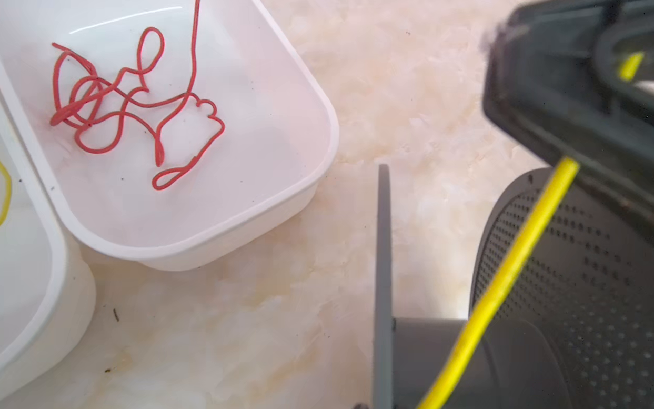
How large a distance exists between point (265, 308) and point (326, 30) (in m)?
0.27

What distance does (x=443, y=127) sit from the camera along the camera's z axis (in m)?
0.34

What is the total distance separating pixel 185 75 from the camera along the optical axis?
324 mm

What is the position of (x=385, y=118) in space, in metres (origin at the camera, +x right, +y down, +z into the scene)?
(0.057, -0.076, 0.337)

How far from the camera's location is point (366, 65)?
1.190ft

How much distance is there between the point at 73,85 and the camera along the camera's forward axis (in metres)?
0.30

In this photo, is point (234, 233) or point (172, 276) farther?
point (172, 276)

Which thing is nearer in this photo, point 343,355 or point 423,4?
point 343,355

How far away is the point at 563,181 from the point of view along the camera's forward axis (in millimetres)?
57

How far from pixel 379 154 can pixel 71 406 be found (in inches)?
10.35

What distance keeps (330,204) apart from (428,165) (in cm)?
10.1

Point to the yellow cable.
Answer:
[492,284]

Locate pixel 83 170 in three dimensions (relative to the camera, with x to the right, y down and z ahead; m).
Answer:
(-0.160, -0.020, 0.265)

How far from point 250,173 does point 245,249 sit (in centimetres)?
5.8

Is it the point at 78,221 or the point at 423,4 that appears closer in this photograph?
the point at 78,221

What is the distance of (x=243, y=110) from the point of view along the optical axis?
0.32 m

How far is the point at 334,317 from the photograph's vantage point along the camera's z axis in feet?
0.83

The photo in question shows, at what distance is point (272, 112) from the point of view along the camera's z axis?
31.3 cm
